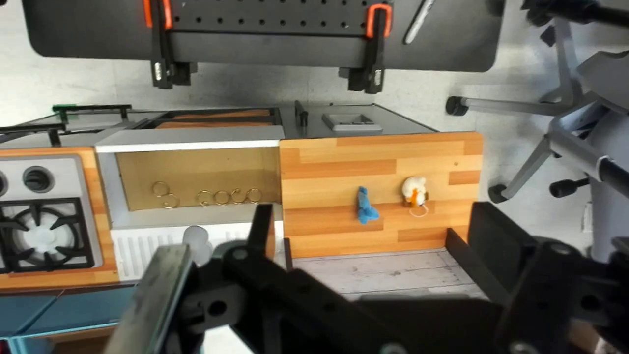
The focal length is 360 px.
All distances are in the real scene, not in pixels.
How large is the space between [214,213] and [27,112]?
0.82 m

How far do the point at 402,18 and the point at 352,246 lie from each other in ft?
1.42

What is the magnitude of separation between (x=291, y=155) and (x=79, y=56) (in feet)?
1.11

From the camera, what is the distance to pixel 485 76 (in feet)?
3.87

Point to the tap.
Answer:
(197, 242)

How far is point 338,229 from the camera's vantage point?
71.0cm

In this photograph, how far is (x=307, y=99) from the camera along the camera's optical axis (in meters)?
1.17

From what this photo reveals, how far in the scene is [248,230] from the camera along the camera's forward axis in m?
0.70

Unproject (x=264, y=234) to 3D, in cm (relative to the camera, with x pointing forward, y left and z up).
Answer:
(12.7, 1.8, -2.0)

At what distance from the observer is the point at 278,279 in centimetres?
9.4

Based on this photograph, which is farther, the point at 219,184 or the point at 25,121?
the point at 25,121

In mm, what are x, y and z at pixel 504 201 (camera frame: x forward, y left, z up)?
(1274, -670, -83)

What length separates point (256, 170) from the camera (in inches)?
29.78

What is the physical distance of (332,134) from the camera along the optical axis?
0.69 m

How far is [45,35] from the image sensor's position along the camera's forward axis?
43.3 centimetres

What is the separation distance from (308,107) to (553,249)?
1075 millimetres

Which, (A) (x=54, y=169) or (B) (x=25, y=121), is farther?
(B) (x=25, y=121)

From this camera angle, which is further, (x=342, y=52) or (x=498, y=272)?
(x=342, y=52)
